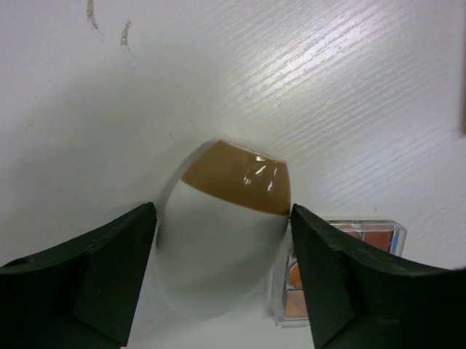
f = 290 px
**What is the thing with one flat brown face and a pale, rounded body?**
It looks like a small faceted makeup sponge, though that isn't certain.

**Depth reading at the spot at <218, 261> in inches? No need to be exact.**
Roughly 6 inches.

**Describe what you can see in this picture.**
Two black gripper fingers are on either side of a pale, faceted object with a brown face, next to a clear-edged case with reddish-brown sections, on a light surface with a few dark marks.

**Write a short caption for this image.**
A black gripper reaches around a pale and brown object on a light tabletop.

